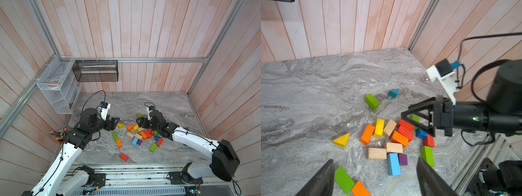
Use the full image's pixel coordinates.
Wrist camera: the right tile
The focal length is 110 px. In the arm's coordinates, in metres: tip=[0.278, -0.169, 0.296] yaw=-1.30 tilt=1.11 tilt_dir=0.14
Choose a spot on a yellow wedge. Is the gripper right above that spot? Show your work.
Yellow wedge: at (342, 140)
Spot straight below the gripper: (351, 177)
Error right in the image ≈ -0.042 m
Error up in the image ≈ 0.091 m
Image right, in the arm's axes = (cos(yaw), sin(yaw)) = (cos(-1.30), sin(-1.30)) = (0.267, -0.964)
Image up, in the arm's axes = (-sin(yaw), cos(yaw)) = (0.964, 0.267)
Move = error right × image right + error up × image up = -0.042 × (0.267, -0.964) + 0.091 × (0.964, 0.267) = (0.077, 0.065) m
Goal = tip + move = (0.278, -0.169) + (0.077, 0.065) = (0.355, -0.104) m
Distance to move = √(0.077² + 0.065²) = 0.101 m
Lined up (within 0.02 m)? 0.101 ≥ 0.02, so no
